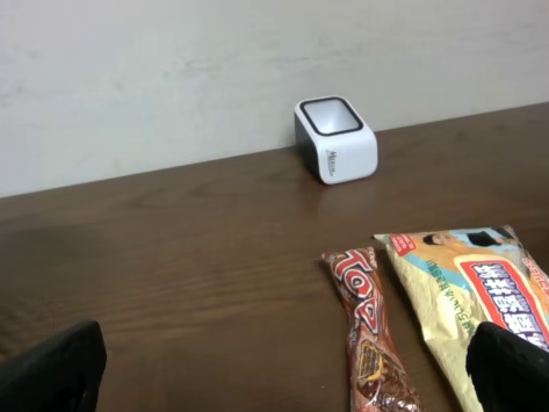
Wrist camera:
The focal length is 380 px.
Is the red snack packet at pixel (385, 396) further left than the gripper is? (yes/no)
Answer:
no
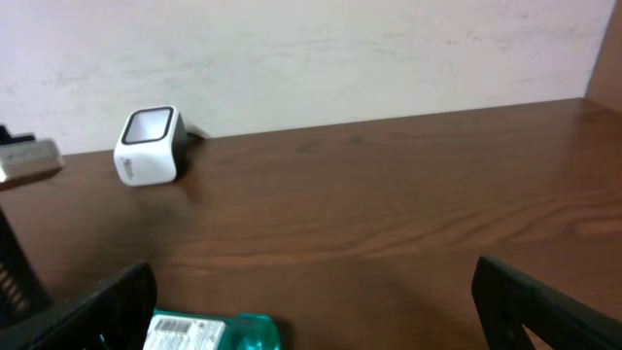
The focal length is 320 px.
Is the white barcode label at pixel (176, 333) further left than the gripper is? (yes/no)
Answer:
yes
